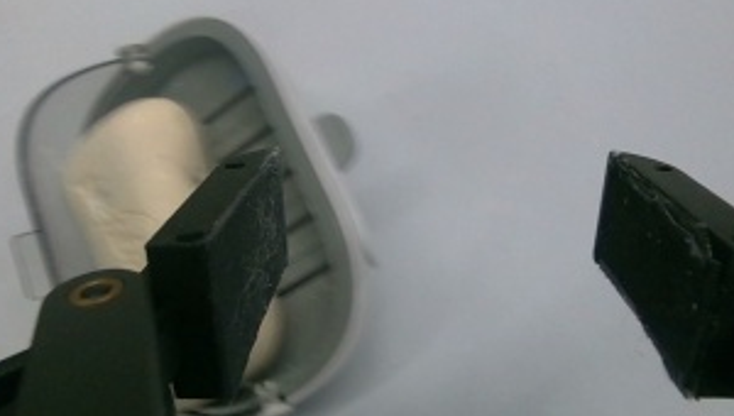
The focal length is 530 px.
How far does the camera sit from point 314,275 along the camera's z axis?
17.3 centimetres

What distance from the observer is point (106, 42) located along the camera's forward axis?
0.237 m

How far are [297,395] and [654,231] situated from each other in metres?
0.114

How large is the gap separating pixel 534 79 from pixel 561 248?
7.8 cm

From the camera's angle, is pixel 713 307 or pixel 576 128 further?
pixel 576 128

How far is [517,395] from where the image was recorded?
0.640ft

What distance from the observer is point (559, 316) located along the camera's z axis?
204 mm

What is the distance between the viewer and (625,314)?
20.4 cm

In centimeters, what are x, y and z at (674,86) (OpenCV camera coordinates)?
(14.2, -5.6, 23.4)

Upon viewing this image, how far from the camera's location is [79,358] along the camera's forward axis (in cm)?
6.3

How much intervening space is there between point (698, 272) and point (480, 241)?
13.9cm

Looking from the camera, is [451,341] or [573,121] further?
[573,121]

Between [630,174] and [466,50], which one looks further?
[466,50]

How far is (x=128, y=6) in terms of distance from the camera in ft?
0.796

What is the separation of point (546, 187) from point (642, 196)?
5.27 inches

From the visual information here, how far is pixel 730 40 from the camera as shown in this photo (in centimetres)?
24.1

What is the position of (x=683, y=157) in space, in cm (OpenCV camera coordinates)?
(14.1, -2.2, 22.4)
